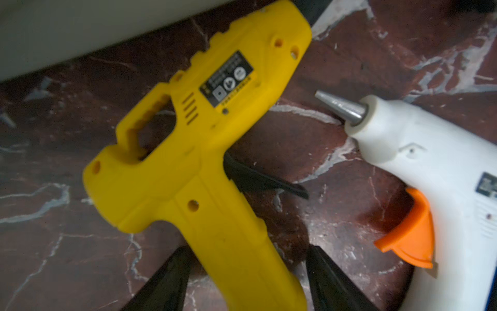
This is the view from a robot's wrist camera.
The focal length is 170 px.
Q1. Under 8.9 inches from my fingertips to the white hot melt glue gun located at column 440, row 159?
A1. Yes.

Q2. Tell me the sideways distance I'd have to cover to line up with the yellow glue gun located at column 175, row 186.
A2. I need to move sideways to line up with the yellow glue gun located at column 175, row 186, and the move is 28 millimeters left.

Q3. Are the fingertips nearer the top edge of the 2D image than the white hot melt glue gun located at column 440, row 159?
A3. No.

